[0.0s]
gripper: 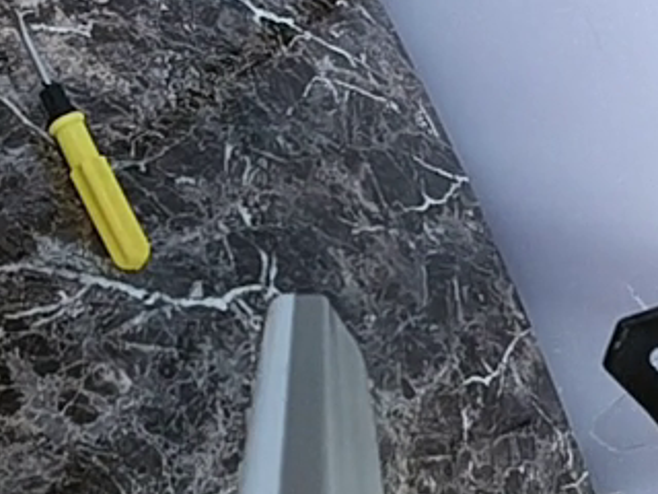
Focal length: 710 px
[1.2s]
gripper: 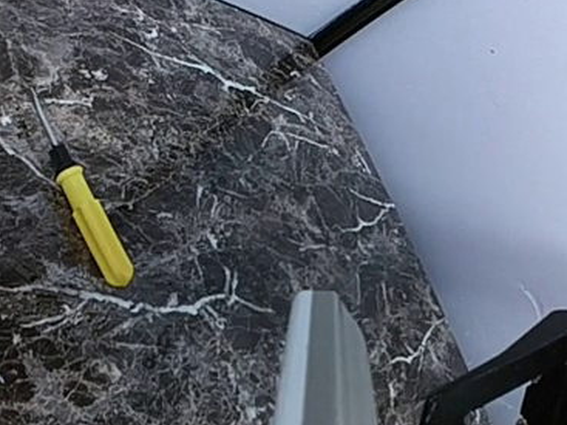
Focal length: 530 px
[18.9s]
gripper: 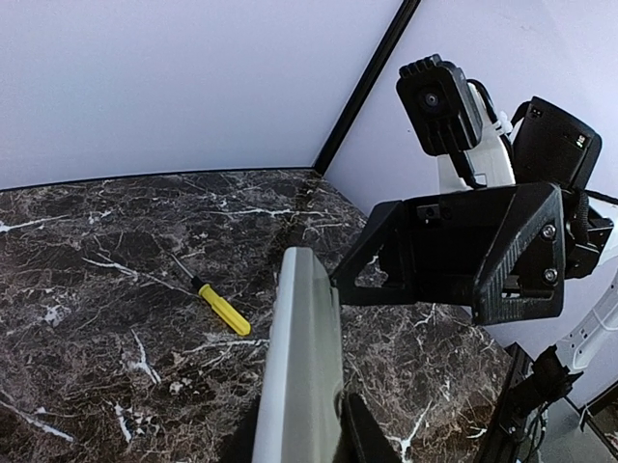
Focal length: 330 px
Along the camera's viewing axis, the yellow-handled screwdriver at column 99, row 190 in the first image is 0.321 metres out.
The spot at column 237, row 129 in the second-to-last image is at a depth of 0.524 metres.
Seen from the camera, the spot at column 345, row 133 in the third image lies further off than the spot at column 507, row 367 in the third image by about 0.338 metres.
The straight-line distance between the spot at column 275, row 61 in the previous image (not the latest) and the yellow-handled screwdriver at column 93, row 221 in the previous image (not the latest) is 0.423 metres.
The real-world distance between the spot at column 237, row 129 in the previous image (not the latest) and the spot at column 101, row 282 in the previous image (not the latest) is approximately 0.251 metres.
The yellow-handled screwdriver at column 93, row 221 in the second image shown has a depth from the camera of 0.316 metres.
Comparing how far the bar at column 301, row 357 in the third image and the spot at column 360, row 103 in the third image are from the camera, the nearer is the bar at column 301, row 357 in the third image.
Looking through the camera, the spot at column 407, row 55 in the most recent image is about 0.749 metres away.
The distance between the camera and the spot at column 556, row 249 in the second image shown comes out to 0.676 metres.
